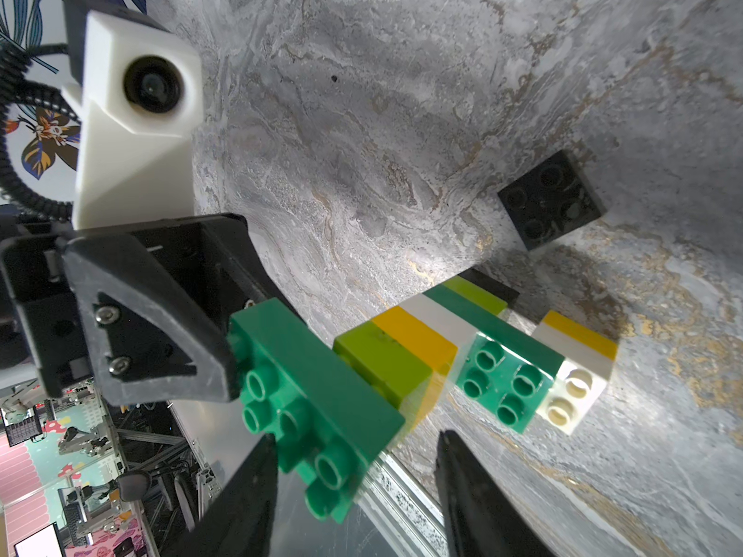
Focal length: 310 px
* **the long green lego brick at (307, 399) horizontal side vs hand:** left
